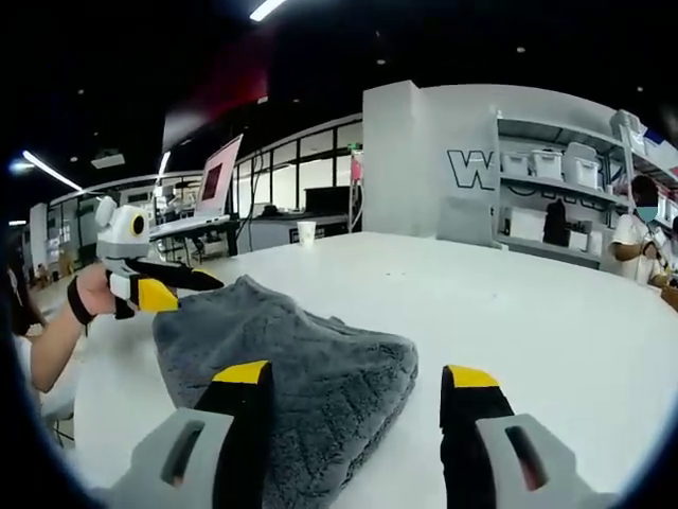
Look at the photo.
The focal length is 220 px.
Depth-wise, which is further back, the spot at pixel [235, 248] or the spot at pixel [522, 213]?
The spot at pixel [522, 213]
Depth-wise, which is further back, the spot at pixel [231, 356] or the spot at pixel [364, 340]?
The spot at pixel [364, 340]
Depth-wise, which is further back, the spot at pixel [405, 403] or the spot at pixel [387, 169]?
The spot at pixel [387, 169]
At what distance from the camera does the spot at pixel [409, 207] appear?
About 2.499 metres
